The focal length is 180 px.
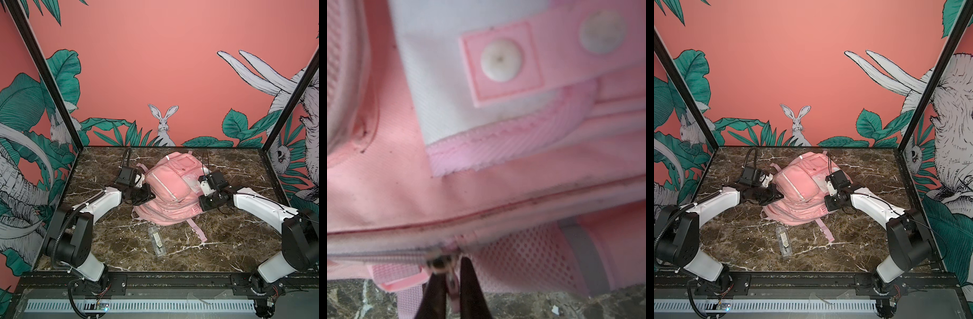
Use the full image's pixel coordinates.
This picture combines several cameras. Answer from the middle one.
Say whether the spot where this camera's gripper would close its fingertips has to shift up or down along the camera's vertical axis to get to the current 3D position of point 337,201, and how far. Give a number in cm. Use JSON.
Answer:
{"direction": "up", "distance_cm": 3.6}

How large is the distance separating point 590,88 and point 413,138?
0.062m

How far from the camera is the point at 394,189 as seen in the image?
0.240ft

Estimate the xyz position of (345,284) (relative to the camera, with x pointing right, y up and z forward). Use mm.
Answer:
(-153, -128, 164)

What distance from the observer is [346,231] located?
74 mm

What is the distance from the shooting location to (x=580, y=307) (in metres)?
0.168

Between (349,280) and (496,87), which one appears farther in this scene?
(349,280)

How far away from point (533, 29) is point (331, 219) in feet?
0.352

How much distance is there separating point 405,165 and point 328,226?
0.165ft

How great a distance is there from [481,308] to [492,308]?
13.4 centimetres

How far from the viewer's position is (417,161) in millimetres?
69

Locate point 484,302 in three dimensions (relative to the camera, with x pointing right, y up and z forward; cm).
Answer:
(-0.1, -4.8, 6.3)

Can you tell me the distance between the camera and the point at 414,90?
0.188 ft

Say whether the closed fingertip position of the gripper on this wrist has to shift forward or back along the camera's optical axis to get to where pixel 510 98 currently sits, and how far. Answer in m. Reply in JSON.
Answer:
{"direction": "back", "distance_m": 0.031}

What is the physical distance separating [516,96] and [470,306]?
0.068m

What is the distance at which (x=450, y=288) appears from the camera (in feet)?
0.236

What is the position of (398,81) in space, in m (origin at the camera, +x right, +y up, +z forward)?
(-0.030, 0.025, 0.057)

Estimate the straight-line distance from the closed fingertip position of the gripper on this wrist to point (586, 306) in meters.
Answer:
0.144

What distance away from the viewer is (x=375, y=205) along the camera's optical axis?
7.4cm

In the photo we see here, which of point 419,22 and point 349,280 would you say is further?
point 349,280

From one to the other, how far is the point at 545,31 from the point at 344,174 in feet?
0.290

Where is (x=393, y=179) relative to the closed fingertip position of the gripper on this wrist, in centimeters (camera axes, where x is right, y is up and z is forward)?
(-2.1, 4.5, -1.9)

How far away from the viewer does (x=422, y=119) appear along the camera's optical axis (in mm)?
60

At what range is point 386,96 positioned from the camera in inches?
2.30
